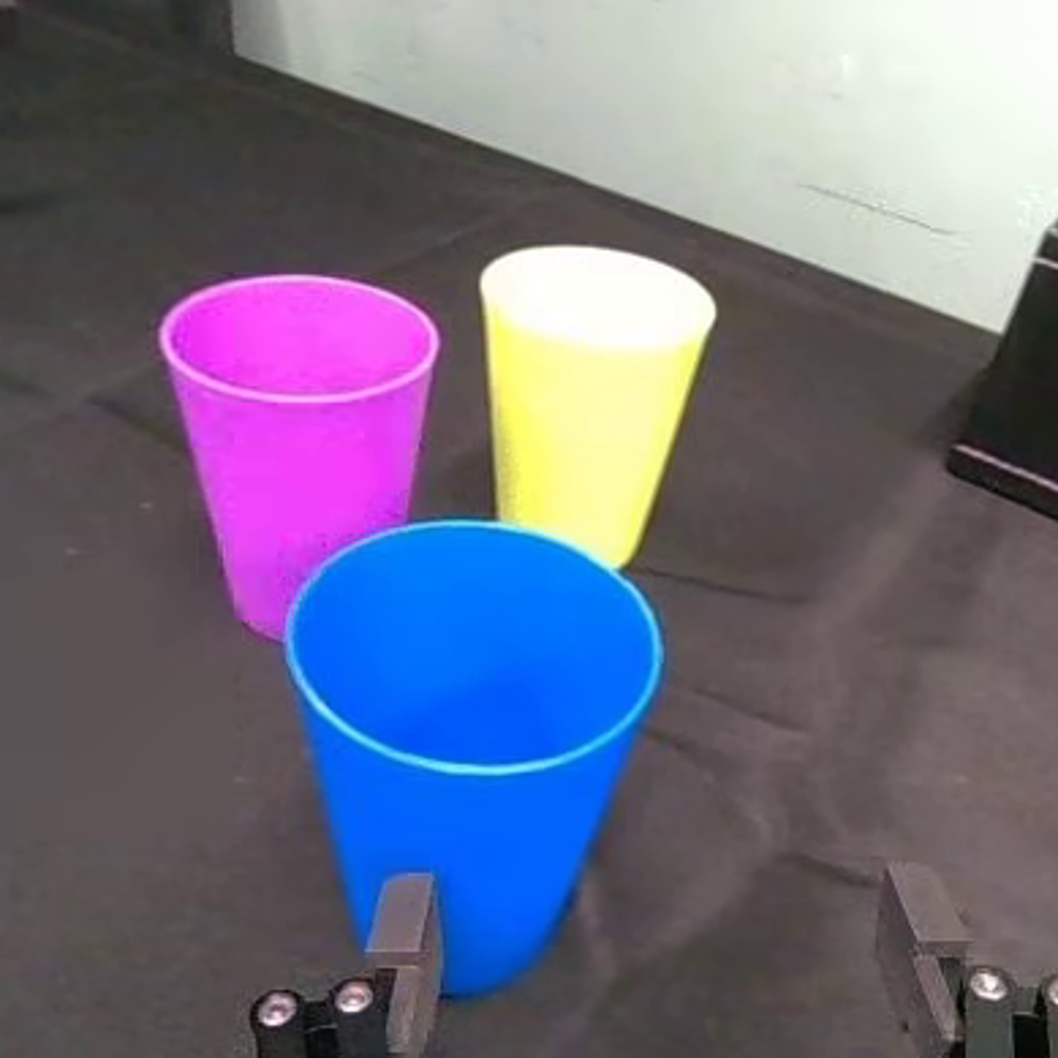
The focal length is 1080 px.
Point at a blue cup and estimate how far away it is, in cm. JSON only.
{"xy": [477, 662], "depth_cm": 22.3}
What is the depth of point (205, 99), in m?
0.62
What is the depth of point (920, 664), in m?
0.32
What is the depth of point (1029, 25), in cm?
66.3
